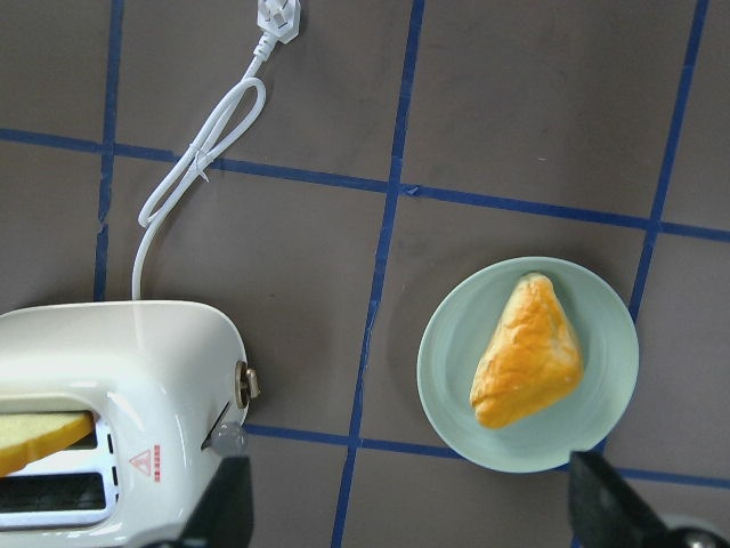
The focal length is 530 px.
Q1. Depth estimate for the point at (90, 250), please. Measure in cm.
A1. about 46 cm

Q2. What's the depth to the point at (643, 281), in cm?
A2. about 48 cm

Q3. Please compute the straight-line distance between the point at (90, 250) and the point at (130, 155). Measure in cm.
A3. about 9 cm

